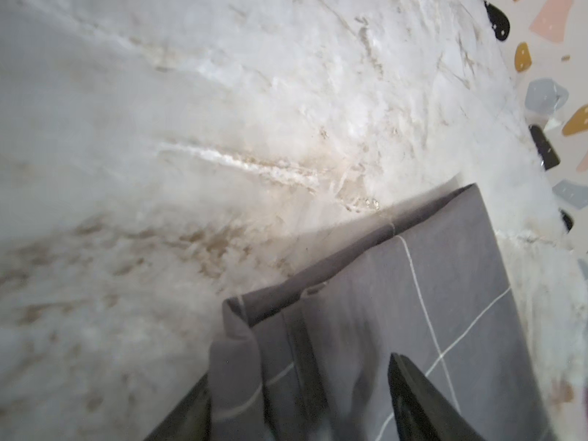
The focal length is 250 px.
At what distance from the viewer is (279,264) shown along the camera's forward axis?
0.105 metres

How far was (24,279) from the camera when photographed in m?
0.076

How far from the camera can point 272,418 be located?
8.0 centimetres

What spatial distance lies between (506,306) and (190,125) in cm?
21.7

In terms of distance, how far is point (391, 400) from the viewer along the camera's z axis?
0.222ft

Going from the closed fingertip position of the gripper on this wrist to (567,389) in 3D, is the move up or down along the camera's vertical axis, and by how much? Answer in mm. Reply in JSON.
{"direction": "down", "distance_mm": 90}

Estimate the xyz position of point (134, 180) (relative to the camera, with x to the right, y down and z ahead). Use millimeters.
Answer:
(-53, -12, 88)

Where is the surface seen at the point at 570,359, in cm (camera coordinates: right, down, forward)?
(25.8, 12.1, 20.6)

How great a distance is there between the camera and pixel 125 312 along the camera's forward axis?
0.083 metres

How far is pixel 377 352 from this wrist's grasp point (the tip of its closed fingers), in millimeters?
26

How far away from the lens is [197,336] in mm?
90

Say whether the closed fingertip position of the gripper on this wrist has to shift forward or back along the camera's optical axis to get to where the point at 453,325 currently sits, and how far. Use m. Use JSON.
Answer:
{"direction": "forward", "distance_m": 0.036}

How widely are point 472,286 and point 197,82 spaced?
0.176 m

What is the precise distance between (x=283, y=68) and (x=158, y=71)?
5.2 centimetres

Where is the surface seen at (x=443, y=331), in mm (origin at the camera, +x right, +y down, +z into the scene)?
(80, 56, 125)

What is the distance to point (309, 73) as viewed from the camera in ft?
0.400

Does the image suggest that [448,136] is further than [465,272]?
Yes

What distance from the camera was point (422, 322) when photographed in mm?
117

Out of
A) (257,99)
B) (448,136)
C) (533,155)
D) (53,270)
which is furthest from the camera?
(533,155)

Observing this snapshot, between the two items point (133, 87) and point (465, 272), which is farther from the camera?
point (465, 272)

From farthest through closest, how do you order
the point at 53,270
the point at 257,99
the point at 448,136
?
the point at 448,136 > the point at 257,99 > the point at 53,270

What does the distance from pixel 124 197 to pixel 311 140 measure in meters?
0.077

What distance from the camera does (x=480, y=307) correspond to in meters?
0.143

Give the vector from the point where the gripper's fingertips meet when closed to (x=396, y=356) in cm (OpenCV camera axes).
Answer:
(2.5, -1.1, -1.8)

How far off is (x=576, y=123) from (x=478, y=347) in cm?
27.4

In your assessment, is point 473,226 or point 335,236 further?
point 473,226

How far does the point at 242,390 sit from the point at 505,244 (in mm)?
216
